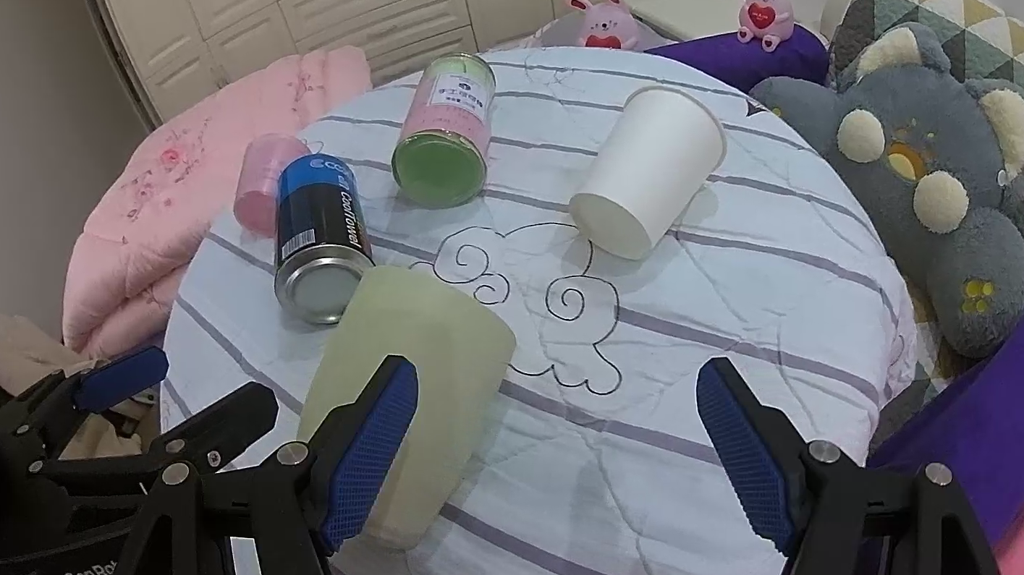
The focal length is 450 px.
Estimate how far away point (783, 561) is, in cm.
13.1
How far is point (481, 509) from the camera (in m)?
0.167
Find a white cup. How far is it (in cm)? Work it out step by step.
Position in the image: (665, 142)
Edge pixels: (606, 140), (686, 204)
Span in pixels = √((686 - 606)² + (204 - 140)²) = 102 px
Real span ≈ 5.7 cm
Distance = focal length × real span / span in pixels = 450 × 5.7 / 102 = 25.1 cm
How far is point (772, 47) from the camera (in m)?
0.708
